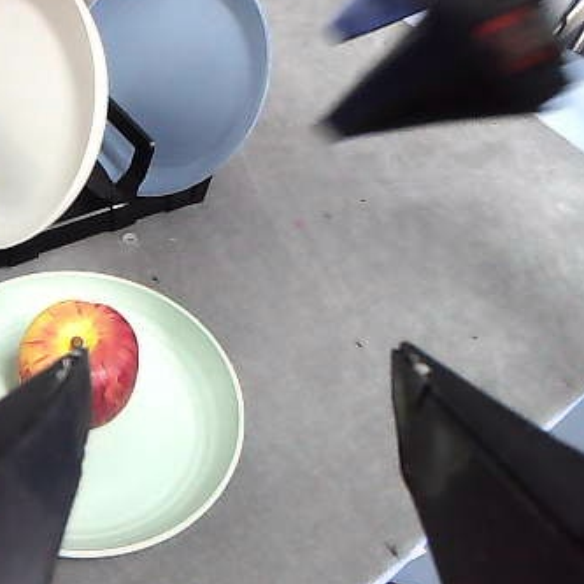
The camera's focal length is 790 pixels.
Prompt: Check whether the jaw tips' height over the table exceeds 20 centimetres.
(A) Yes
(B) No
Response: A

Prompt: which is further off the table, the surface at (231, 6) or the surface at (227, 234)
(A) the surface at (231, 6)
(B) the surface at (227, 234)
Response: A

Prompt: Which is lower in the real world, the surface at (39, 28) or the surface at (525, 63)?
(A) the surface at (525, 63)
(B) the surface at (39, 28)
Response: B

